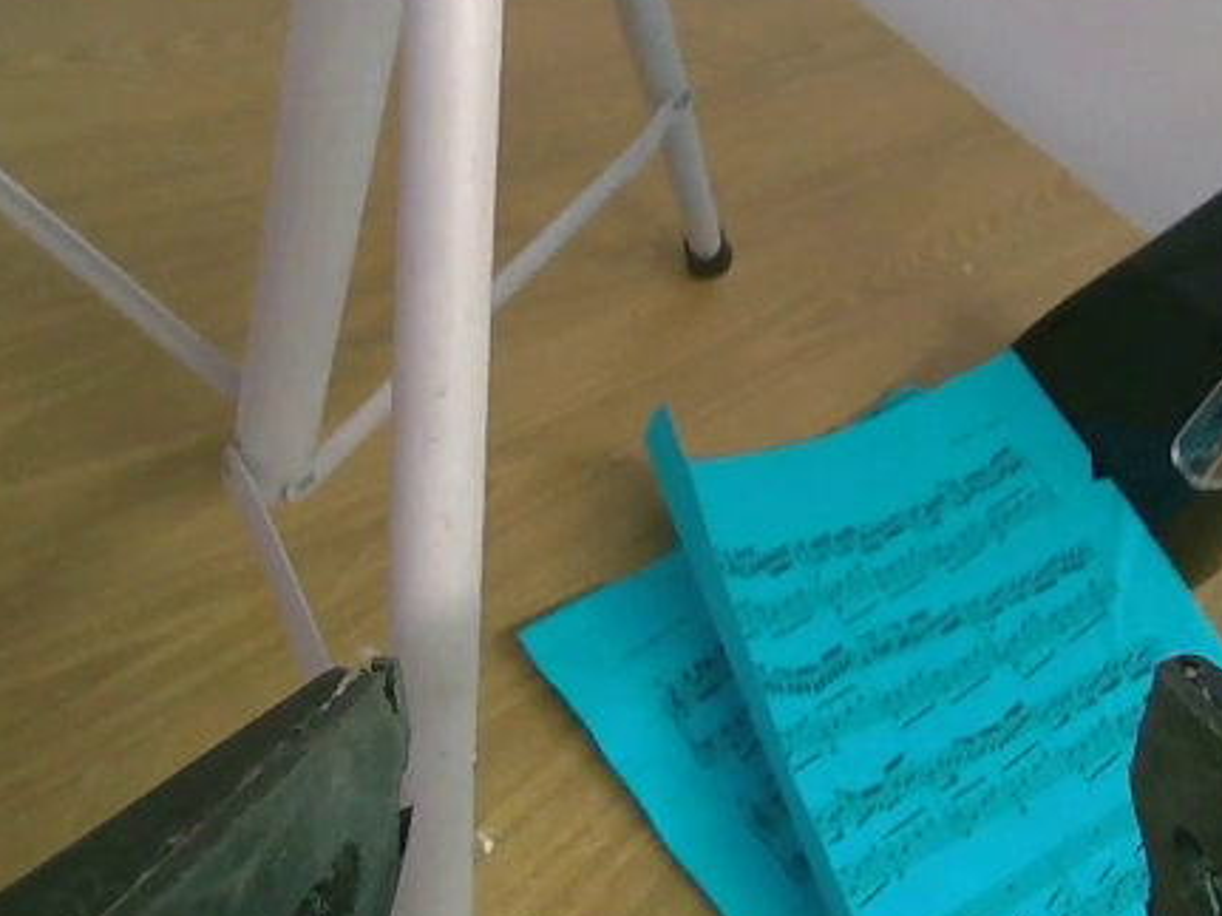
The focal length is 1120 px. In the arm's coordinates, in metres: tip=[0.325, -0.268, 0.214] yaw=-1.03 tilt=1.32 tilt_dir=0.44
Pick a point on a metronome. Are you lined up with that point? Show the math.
Metronome: pixel (1206, 361)
Spot straight below the gripper: below the image
Gap right in the image ≈ 0.207 m
Gap up in the image ≈ 0.235 m
Image right, in the arm's axes = (cos(yaw), sin(yaw)) = (cos(-1.03), sin(-1.03)) = (0.515, -0.857)
Image up, in the arm's axes = (-sin(yaw), cos(yaw)) = (0.857, 0.515)
Move = gap right · image right + gap up · image up = 0.207 · (0.515, -0.857) + 0.235 · (0.857, 0.515) = (0.308, -0.056) m
Goal = tip + move = (0.325, -0.268) + (0.308, -0.056) = (0.633, -0.324) m
Distance to move = √(0.308² + (-0.056)²) = 0.313 m
Lined up (within 0.02 m)? 0.313 ≥ 0.02, so no
